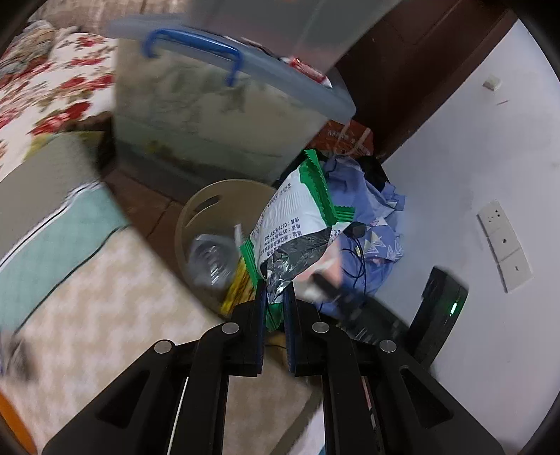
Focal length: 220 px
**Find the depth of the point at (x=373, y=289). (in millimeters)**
675 millimeters

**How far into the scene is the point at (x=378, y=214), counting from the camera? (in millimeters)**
737 millimeters

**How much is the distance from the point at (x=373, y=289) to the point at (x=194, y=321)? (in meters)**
0.651 meters

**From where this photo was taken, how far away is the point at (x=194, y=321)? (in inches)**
7.1 inches

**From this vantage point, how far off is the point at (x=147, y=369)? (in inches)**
1.9 inches

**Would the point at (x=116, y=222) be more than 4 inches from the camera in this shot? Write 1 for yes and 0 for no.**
1

